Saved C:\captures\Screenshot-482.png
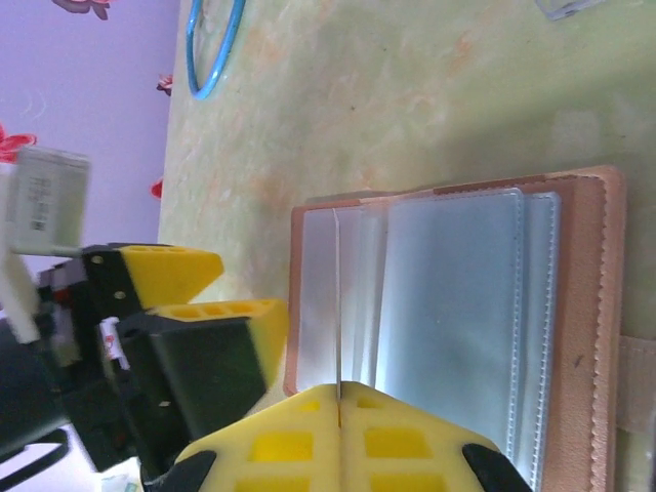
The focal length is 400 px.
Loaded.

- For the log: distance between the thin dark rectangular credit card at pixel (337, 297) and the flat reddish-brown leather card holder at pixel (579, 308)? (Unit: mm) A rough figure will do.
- 109 millimetres
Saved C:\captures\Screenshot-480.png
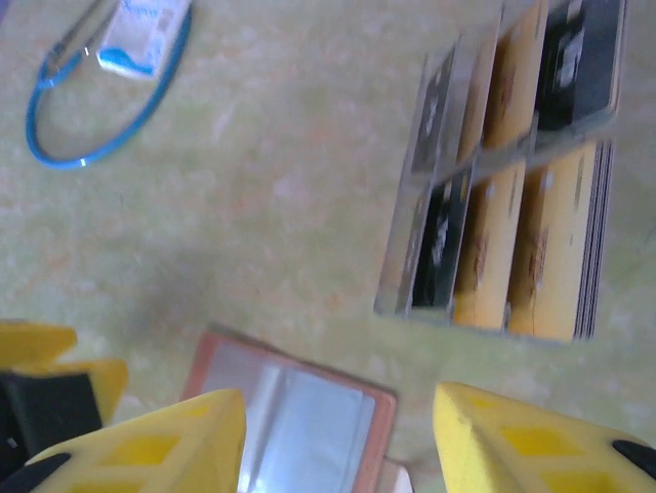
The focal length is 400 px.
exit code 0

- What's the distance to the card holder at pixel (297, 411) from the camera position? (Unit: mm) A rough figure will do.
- 290 millimetres
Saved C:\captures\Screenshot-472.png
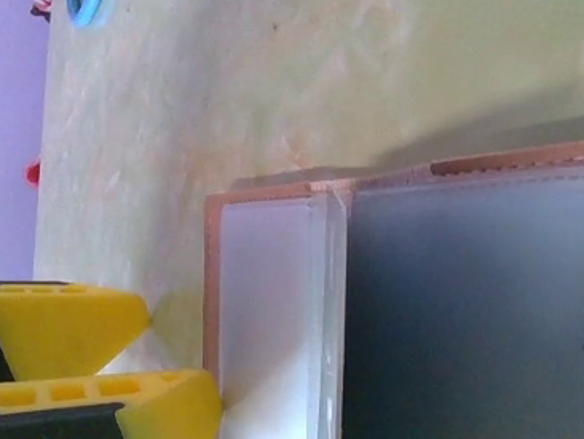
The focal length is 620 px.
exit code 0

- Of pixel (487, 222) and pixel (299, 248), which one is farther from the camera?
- Pixel (299, 248)
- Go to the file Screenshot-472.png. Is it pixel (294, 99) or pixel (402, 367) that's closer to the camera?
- Pixel (402, 367)
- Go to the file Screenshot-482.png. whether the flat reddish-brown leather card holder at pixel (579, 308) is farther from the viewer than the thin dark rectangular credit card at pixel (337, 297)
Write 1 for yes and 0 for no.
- 0
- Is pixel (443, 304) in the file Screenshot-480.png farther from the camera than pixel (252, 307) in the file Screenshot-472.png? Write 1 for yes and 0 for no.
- 1
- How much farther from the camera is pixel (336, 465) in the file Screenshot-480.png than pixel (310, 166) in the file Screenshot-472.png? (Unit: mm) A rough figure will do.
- 120 millimetres
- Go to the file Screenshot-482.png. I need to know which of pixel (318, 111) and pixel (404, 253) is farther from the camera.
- Pixel (318, 111)
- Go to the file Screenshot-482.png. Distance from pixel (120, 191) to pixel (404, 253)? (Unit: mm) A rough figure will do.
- 601 millimetres
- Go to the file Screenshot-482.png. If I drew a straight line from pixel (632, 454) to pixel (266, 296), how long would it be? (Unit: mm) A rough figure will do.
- 209 millimetres
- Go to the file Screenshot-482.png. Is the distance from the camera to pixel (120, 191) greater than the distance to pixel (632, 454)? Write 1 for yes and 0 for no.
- 1
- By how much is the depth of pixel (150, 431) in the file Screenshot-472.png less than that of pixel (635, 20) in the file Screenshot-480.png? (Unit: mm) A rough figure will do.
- 146 millimetres
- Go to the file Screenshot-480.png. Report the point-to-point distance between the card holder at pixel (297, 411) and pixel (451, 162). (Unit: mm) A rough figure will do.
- 205 millimetres
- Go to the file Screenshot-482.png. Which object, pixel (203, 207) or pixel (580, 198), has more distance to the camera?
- Pixel (203, 207)
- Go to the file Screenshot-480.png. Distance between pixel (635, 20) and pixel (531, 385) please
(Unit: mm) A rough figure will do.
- 273 millimetres
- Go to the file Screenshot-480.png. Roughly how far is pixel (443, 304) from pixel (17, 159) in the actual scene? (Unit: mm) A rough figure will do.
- 498 millimetres
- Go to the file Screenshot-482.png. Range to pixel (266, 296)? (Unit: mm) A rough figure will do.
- 267 millimetres
